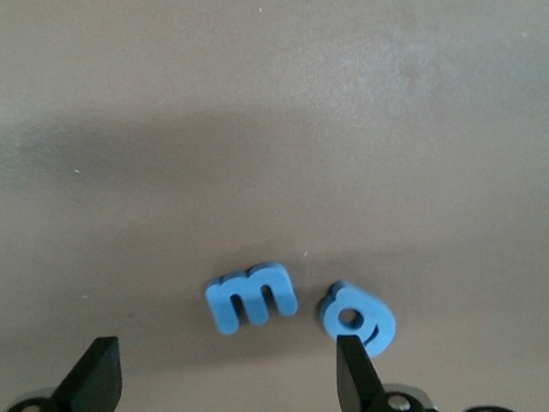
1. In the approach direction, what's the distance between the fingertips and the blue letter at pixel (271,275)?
0.037 m
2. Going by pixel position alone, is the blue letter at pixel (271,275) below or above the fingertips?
Above
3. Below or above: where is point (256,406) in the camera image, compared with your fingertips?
Below
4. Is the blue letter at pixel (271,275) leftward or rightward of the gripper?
Right
